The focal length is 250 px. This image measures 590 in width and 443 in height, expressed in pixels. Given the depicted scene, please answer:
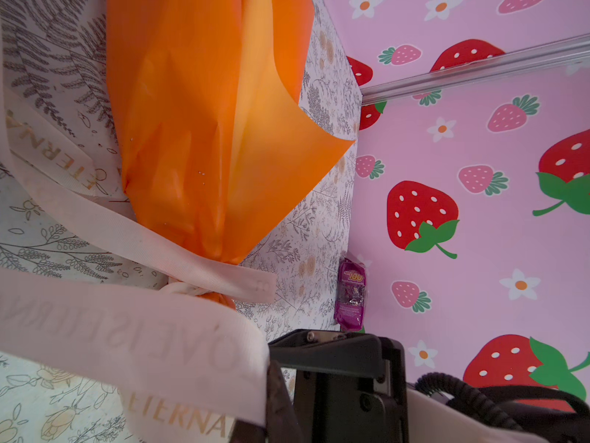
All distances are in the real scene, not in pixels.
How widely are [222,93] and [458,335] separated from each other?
73.7 centimetres

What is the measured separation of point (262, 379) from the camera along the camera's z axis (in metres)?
0.079

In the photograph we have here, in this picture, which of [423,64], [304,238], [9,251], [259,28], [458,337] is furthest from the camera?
[423,64]

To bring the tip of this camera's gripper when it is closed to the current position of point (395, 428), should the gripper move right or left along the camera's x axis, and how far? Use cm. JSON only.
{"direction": "right", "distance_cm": 6.3}

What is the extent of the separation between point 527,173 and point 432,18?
0.383m

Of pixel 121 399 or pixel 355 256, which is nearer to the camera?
pixel 121 399

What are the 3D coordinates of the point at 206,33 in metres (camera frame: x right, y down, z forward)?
(-0.048, -0.094, 0.132)

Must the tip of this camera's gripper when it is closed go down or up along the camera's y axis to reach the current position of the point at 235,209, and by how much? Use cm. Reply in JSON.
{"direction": "up", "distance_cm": 6.3}

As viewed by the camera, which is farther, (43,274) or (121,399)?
(121,399)

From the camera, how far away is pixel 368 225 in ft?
2.539

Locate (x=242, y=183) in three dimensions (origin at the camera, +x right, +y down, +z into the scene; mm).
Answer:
(-42, -27, 187)

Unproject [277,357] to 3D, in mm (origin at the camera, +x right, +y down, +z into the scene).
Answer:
(-9, 62, 117)

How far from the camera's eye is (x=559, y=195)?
60.3 centimetres

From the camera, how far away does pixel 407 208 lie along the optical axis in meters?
0.731

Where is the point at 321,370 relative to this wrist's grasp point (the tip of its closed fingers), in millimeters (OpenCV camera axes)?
(25, 14, 32)

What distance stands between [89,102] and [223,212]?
4.57 inches

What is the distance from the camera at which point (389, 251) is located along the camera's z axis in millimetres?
735

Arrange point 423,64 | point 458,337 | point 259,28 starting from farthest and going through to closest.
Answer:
point 423,64 → point 458,337 → point 259,28

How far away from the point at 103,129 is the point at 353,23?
600 millimetres

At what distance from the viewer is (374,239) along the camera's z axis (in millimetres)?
759

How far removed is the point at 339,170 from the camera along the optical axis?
62.3 centimetres

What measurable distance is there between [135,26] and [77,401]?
0.234 metres

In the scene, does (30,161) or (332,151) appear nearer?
(30,161)

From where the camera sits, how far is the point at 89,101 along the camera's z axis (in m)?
0.158

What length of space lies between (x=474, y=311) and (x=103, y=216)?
2.485 feet

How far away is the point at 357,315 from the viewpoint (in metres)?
0.627

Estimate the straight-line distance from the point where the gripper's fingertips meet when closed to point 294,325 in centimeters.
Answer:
38.4
